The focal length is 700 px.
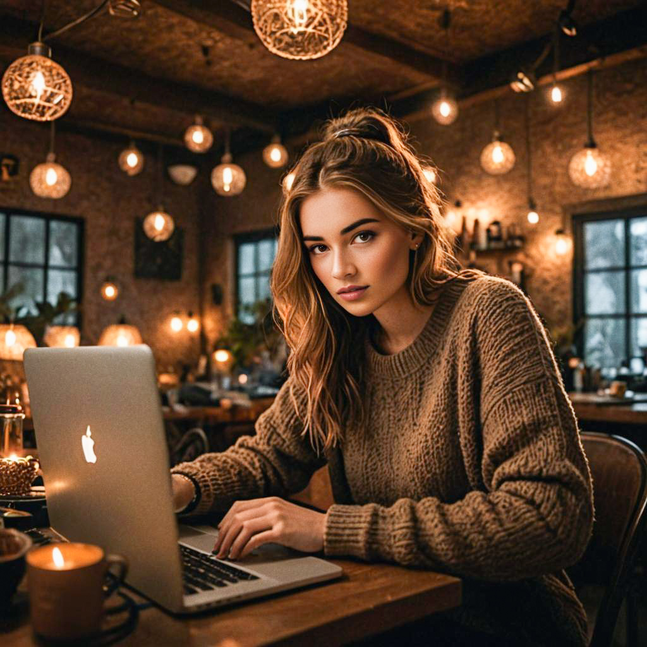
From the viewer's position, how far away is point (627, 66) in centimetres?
584

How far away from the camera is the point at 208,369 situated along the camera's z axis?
908cm

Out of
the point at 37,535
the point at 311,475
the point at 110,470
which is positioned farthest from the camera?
the point at 311,475

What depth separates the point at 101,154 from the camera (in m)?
8.64

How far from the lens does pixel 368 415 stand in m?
1.52

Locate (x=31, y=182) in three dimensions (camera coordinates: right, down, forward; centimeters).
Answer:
(-214, -103, 515)

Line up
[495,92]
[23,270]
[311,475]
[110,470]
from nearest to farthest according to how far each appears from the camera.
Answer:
[110,470]
[311,475]
[495,92]
[23,270]

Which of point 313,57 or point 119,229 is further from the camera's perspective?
point 119,229

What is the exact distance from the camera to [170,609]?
2.85 ft

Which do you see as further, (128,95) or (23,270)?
(23,270)

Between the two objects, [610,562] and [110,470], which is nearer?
[110,470]

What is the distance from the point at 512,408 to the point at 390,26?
502cm

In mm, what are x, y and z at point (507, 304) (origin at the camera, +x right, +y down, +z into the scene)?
(345, -36, 1316)

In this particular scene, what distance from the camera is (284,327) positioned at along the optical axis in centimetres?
168

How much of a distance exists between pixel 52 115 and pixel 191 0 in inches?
73.0

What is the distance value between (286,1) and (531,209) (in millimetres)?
4052

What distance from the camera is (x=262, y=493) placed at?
153cm

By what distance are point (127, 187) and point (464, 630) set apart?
8.41 meters

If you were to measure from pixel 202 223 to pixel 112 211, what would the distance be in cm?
135

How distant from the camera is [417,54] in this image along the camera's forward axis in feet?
19.8

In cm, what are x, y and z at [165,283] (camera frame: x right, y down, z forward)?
(-207, -53, 924)

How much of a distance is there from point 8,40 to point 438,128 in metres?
4.03

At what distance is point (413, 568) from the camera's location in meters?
1.08
